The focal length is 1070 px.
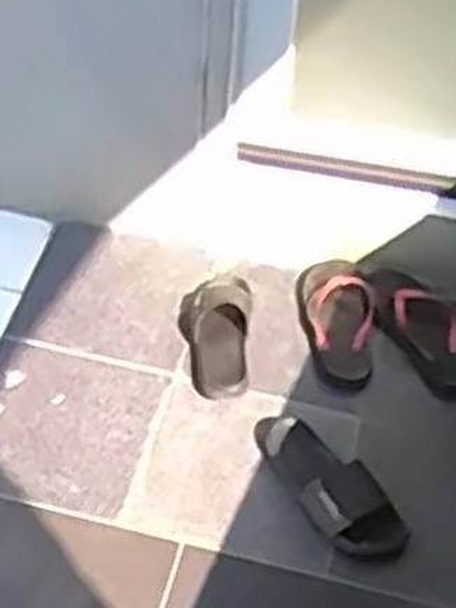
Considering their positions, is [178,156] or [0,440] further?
[178,156]

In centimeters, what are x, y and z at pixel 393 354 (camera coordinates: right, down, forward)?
(26.2, 8.2, 173.2)

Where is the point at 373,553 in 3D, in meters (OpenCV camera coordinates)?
(0.202, 0.343, 1.464)

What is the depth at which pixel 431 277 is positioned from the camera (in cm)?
183.3

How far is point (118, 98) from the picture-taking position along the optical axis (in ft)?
5.980

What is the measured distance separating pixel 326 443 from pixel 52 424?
41.9cm

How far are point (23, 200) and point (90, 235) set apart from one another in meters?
0.157

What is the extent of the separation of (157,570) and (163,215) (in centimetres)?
71.7

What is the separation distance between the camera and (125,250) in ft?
6.379

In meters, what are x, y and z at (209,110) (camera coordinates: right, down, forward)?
(-0.030, -0.299, 1.742)

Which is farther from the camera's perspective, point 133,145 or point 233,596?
point 133,145

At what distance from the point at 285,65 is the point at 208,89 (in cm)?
12.9

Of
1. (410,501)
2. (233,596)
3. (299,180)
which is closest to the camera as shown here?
(233,596)

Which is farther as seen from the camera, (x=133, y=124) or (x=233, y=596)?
(x=133, y=124)

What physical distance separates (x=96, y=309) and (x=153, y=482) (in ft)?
1.207

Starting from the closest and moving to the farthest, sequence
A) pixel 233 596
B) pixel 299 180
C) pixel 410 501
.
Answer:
pixel 233 596 < pixel 410 501 < pixel 299 180

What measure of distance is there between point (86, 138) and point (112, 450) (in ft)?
1.901

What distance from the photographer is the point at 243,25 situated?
1683 millimetres

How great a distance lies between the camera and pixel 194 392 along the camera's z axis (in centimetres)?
167.7

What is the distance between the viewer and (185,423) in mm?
1622

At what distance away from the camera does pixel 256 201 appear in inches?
73.53

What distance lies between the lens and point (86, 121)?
187.4cm

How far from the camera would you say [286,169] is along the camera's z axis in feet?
5.909
